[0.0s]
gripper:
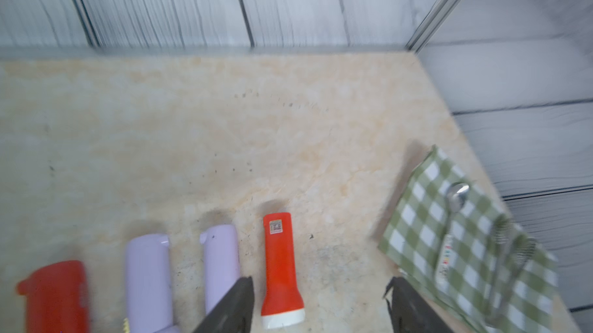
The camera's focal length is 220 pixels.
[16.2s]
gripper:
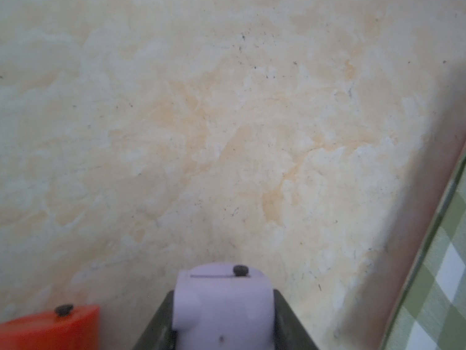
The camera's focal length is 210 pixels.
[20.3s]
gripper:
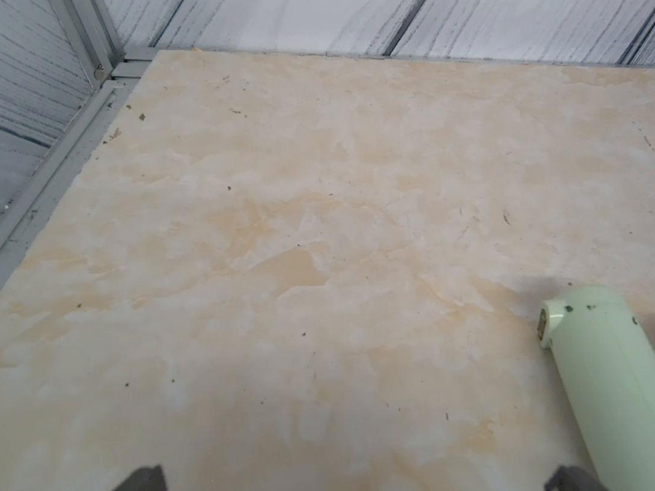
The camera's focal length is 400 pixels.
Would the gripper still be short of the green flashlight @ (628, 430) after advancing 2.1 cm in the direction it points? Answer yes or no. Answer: Yes.
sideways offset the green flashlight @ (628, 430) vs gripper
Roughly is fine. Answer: Right: 10 cm.
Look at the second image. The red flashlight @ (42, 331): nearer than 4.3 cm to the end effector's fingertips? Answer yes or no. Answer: No.
